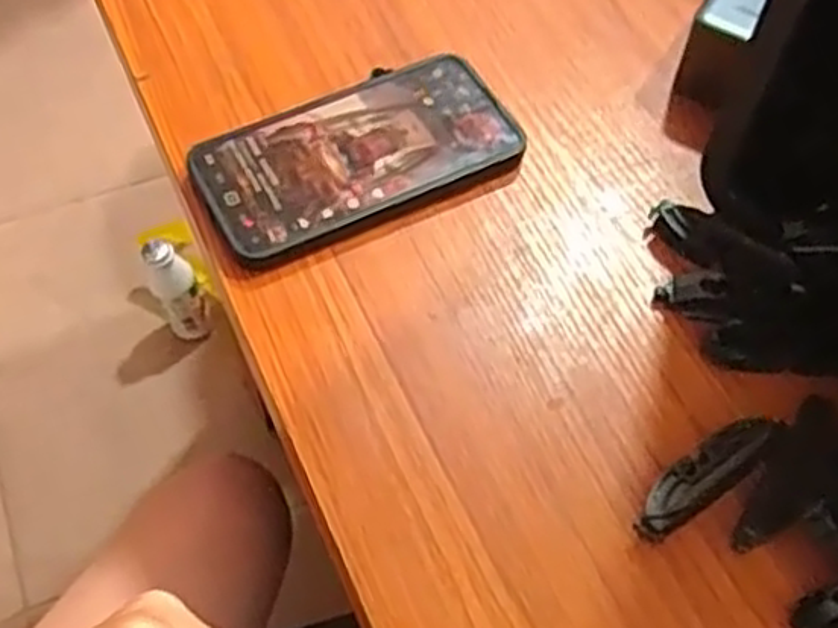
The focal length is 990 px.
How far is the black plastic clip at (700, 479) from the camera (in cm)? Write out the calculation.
Edge pixels: (635, 529), (778, 420)
Actual span parallel to the image plane ≈ 7.5 cm
Span in pixels = √((778 - 635)² + (529 - 420)²) = 180 px
Distance from the camera = focal length × actual span / span in pixels = 990 × 7.5 / 180 = 41.2 cm
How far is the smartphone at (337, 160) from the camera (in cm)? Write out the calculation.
Edge pixels: (208, 212), (496, 99)
Actual span parallel to the image plane ≈ 15.7 cm
Span in pixels = √((496 - 208)² + (212 - 99)²) = 309 px
Distance from the camera = focal length × actual span / span in pixels = 990 × 15.7 / 309 = 50.3 cm
